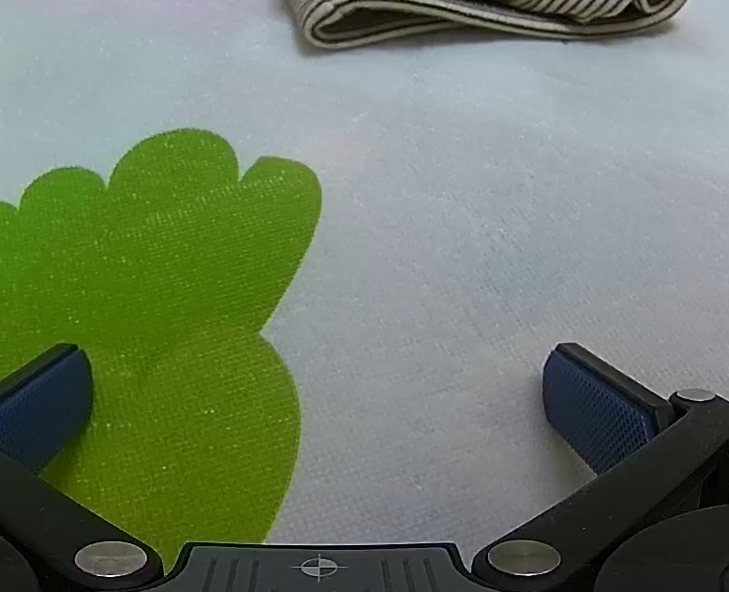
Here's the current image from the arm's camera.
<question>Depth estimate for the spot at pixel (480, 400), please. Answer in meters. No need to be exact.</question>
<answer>0.16 meters</answer>
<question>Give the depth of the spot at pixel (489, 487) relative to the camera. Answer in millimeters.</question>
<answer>146 millimeters</answer>
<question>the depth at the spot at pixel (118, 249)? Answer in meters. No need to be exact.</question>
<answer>0.18 meters</answer>
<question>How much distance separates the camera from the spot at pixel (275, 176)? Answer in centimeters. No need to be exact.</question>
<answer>20 centimeters</answer>
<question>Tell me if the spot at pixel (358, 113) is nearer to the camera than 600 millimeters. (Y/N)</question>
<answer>Y</answer>
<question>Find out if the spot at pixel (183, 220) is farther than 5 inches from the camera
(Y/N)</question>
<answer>Y</answer>
